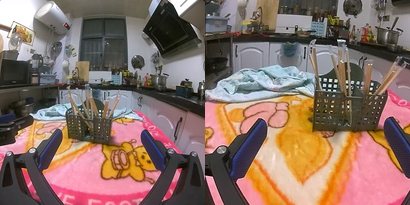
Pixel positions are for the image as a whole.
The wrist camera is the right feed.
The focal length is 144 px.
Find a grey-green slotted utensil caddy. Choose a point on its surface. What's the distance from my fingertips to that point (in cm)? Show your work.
Where the fingertips would meet: at (323, 119), depth ≈ 13.1 cm
Grey-green slotted utensil caddy: at (348, 110), depth ≈ 33.0 cm
Ahead = object depth - fingertip depth = 33.0 - 13.1 = 19.9 cm
Right of the fingertips ≈ 5.9 cm
Down from the fingertips ≈ 3.4 cm
Distance = √(ahead² + right² + down²) = √(19.9² + 5.9² + 3.4²) = 21.0 cm
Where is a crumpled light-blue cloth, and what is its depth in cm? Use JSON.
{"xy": [258, 82], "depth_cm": 49.9}
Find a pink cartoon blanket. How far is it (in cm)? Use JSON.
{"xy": [300, 157], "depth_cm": 25.1}
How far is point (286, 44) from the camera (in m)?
1.31
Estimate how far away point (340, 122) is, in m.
0.34
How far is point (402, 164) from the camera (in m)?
0.07
